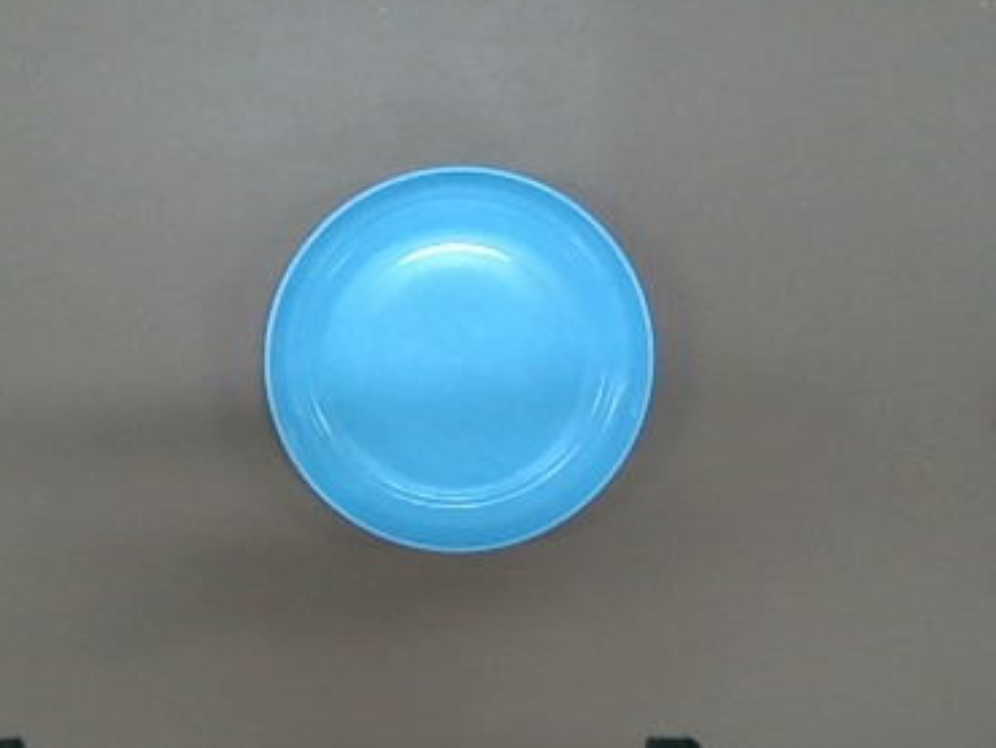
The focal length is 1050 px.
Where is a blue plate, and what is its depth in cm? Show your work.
Pixel: (460, 338)
Endpoints: (265, 359), (651, 359)
Apparent size = 651 - 265 = 386 px
True size ≈ 19.7 cm
Depth = focal length * true size / apparent size = 1050 * 19.7 / 386 = 53.6 cm
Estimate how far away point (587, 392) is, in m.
0.548
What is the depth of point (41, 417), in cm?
54.9
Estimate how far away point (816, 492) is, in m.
0.570
